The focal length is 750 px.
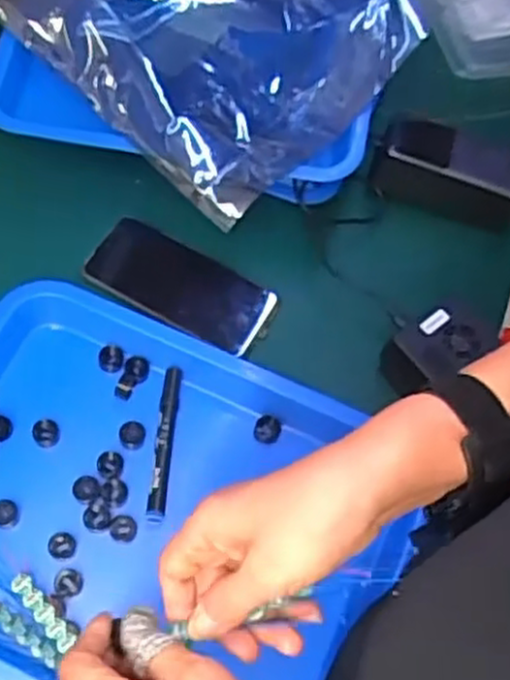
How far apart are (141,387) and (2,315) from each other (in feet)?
0.421

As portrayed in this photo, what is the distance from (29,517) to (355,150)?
0.402m

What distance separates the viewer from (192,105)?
0.654 metres

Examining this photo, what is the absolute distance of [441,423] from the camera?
36.3 centimetres

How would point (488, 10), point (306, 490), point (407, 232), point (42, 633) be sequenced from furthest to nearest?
point (488, 10), point (407, 232), point (42, 633), point (306, 490)

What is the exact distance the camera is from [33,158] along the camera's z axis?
656 millimetres

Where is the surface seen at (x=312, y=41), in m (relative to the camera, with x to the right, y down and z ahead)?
(0.045, -0.250, 0.692)

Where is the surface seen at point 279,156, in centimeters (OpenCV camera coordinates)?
(1.8, -15.1, 66.8)

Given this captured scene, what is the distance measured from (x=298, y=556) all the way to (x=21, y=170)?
45.9 centimetres

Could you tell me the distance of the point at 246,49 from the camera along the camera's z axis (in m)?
0.696

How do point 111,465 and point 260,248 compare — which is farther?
point 260,248

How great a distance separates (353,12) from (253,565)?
517 mm

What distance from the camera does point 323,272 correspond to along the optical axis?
2.327 feet

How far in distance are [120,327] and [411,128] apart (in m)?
0.321

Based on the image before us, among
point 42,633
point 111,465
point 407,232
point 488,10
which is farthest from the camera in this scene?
point 488,10

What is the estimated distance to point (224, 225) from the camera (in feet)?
2.129

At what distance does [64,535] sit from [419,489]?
29.7cm

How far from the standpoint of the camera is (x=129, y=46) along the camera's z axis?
0.684 m

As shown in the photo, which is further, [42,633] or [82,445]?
[82,445]

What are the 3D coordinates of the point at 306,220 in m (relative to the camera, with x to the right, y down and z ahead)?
(0.044, -0.104, 0.702)

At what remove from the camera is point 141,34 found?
67.4 cm

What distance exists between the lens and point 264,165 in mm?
663

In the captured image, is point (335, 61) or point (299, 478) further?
point (335, 61)
